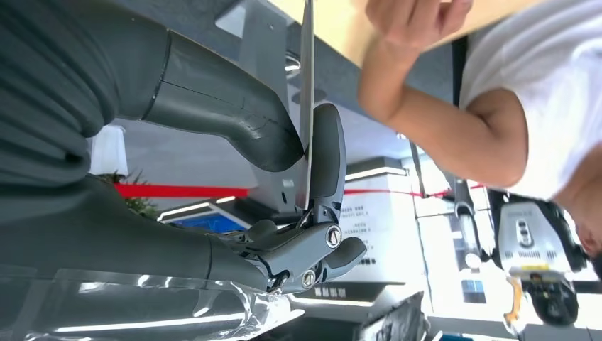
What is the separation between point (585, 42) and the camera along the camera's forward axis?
1.637ft

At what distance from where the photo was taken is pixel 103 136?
2760 millimetres

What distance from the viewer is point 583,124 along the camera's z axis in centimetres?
51.5

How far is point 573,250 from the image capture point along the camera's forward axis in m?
1.418

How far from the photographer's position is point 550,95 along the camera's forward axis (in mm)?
515

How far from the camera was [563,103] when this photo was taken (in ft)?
1.679

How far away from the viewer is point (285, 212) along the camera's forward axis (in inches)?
50.55

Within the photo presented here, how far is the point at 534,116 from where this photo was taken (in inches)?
20.68
